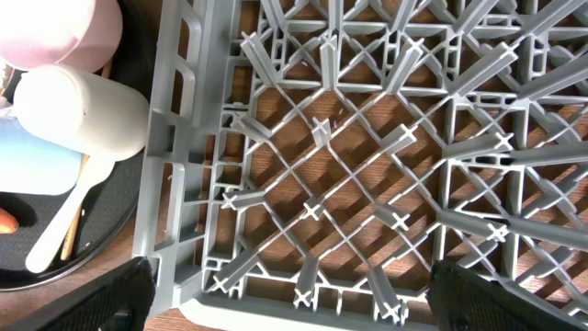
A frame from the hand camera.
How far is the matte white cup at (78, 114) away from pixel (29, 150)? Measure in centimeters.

roughly 8.5cm

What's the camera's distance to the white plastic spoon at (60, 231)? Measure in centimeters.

roughly 30.0cm

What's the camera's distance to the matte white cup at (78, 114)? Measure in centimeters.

roughly 21.8cm

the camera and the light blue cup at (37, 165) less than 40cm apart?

yes

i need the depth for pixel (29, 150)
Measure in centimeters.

roughly 25.8cm

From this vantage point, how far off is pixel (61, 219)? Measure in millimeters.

roughly 299mm

